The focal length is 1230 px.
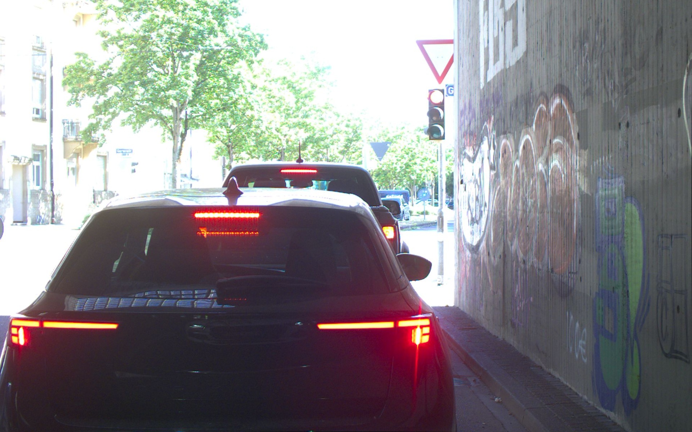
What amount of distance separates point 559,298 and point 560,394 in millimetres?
1039

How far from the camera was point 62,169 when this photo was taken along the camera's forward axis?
60689 mm

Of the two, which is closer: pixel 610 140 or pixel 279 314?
pixel 279 314

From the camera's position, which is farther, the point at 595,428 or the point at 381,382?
the point at 595,428

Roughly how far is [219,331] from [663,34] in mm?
3605

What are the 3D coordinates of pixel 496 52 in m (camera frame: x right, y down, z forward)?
(1.63, -1.69, 13.20)

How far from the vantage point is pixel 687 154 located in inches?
249

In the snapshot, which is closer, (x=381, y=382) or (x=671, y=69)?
(x=381, y=382)

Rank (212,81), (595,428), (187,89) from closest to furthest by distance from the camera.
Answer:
(595,428) < (187,89) < (212,81)

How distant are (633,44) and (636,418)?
7.25 ft

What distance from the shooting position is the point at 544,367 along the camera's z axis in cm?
1036

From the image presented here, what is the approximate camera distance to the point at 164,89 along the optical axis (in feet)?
179

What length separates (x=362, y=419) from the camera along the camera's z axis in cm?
435

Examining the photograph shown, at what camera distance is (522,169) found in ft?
37.6

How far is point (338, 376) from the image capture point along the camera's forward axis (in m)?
4.46

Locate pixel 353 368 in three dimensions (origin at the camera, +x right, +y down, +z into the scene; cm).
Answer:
(3, 55, 436)

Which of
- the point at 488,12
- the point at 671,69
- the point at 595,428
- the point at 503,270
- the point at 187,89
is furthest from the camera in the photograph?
the point at 187,89

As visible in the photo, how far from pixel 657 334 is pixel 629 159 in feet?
3.86

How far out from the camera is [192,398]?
431 centimetres

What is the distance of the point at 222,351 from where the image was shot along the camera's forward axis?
4.39 m

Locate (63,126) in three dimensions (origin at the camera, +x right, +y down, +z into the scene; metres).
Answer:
(-13.77, -4.18, 60.73)

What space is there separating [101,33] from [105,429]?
62577mm

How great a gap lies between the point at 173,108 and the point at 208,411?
60196mm
